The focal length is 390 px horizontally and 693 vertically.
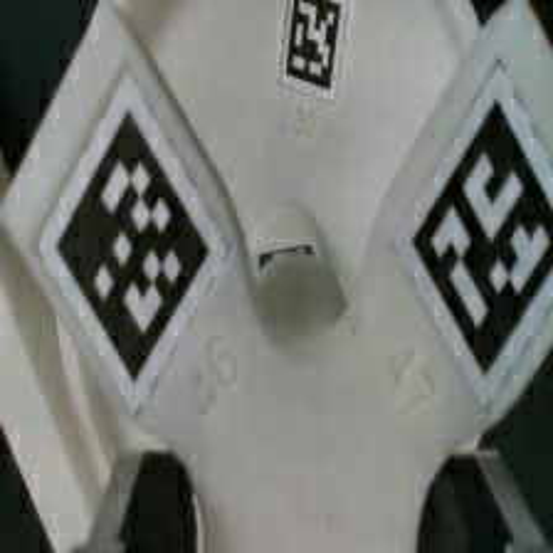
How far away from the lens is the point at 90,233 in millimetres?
64

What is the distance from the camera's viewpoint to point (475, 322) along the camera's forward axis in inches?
2.54

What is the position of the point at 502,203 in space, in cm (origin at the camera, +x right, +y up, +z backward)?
(3.5, 0.6, -6.1)

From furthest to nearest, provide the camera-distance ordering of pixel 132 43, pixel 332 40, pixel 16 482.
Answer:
pixel 16 482 > pixel 332 40 > pixel 132 43

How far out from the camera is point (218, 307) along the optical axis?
0.067 metres

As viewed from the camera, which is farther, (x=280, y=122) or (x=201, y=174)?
(x=280, y=122)

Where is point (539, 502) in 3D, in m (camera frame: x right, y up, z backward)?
(0.143, -0.072, -0.215)

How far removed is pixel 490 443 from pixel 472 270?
0.570 ft

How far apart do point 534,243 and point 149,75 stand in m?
0.063

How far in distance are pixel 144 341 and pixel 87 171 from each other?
0.059 feet

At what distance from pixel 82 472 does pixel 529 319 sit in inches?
6.95

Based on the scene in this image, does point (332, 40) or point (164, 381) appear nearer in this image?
point (164, 381)

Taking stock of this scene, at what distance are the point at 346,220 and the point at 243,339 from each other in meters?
0.124

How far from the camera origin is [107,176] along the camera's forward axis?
6.2 cm

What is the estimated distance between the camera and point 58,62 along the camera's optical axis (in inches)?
6.76

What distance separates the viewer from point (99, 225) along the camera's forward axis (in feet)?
0.209

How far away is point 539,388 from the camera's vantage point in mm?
206

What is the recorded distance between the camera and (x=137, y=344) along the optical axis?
6.7cm

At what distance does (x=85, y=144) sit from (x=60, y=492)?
0.473 ft

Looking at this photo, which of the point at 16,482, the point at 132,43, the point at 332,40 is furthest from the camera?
the point at 16,482

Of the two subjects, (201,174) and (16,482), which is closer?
(201,174)

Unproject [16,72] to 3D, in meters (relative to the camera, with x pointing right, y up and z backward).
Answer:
(-0.116, 0.049, -0.171)

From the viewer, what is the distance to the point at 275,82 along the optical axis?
174 millimetres
